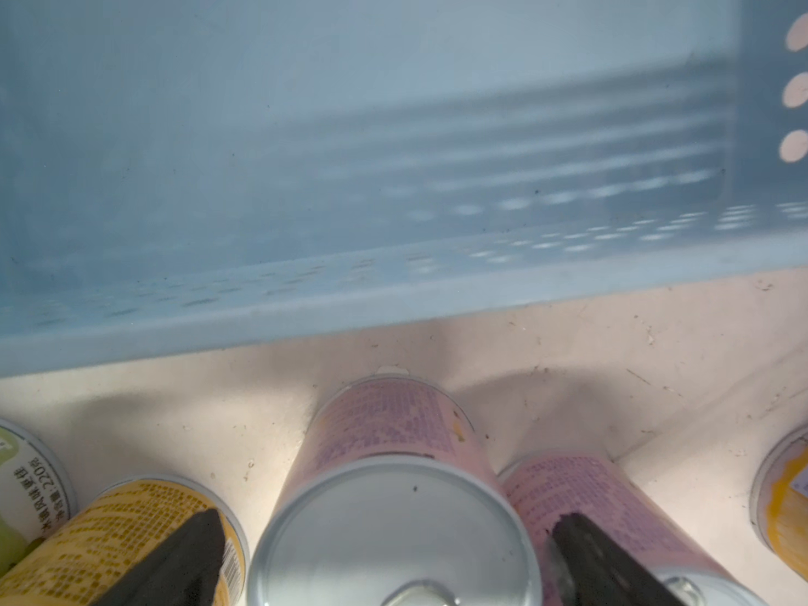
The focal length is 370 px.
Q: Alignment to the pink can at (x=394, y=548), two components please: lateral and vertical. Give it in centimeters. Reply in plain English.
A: The horizontal and vertical correction to target the pink can at (x=394, y=548) is 0.0 cm right and 0.1 cm down.
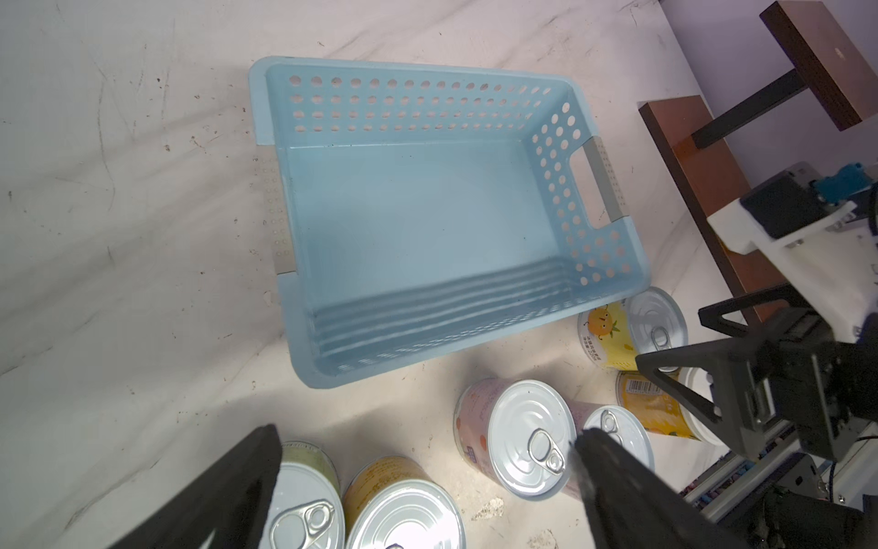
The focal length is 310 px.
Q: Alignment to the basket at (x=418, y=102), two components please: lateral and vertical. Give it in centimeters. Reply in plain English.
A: The horizontal and vertical correction to target the basket at (x=418, y=102) is 1.1 cm left and 8.9 cm up.
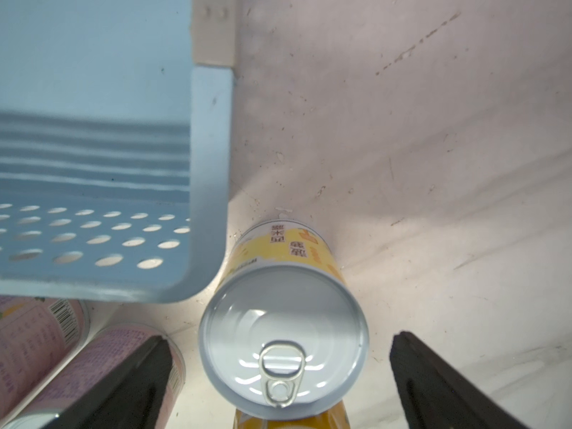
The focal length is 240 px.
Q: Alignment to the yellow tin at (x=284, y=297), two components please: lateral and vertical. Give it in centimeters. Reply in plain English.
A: The horizontal and vertical correction to target the yellow tin at (x=284, y=297) is 0.2 cm right and 1.0 cm up.
